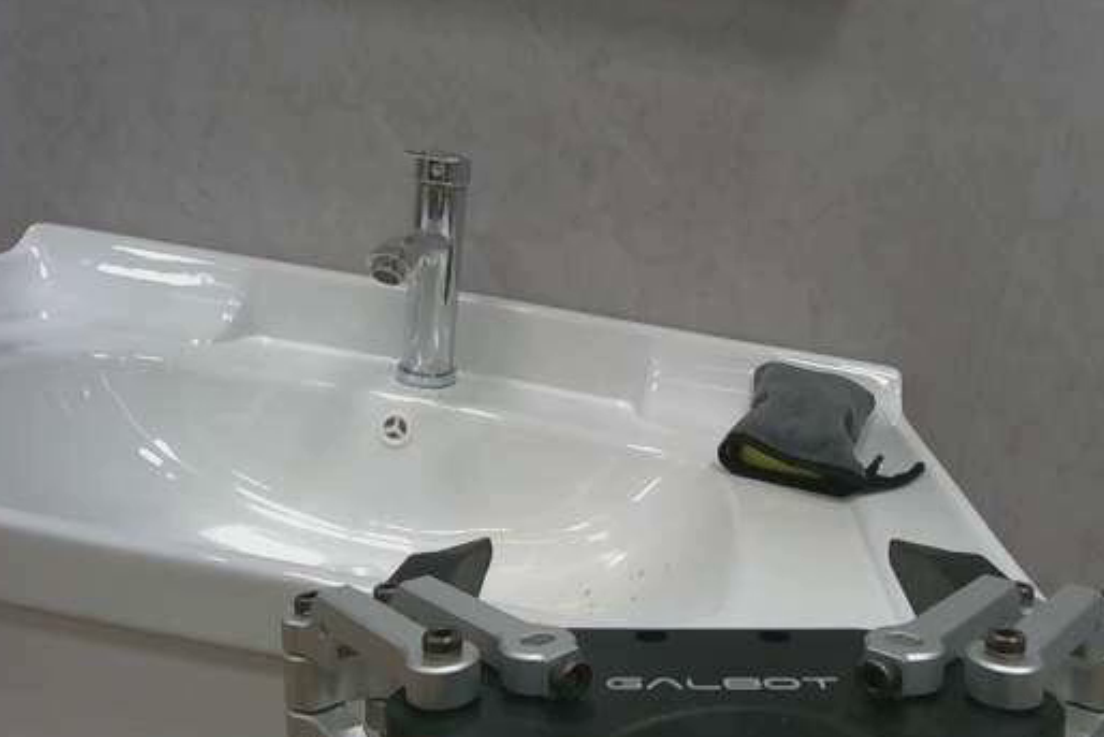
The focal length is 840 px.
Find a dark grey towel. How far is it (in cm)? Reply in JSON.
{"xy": [797, 437], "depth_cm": 59.8}
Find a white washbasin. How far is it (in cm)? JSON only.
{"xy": [185, 463], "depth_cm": 63.6}
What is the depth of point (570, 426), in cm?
67.2
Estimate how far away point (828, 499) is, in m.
0.583
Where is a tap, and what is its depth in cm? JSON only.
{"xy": [419, 261], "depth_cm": 62.8}
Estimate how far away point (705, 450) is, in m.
0.655
